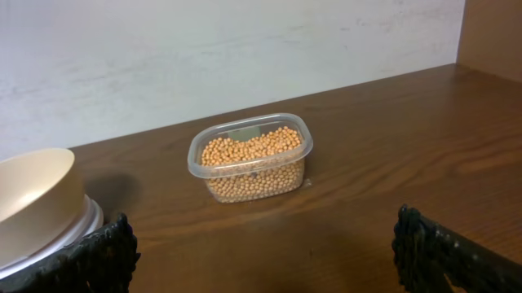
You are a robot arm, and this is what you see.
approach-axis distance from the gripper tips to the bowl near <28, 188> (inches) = 9
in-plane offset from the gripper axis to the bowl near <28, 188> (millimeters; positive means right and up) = -316, -131
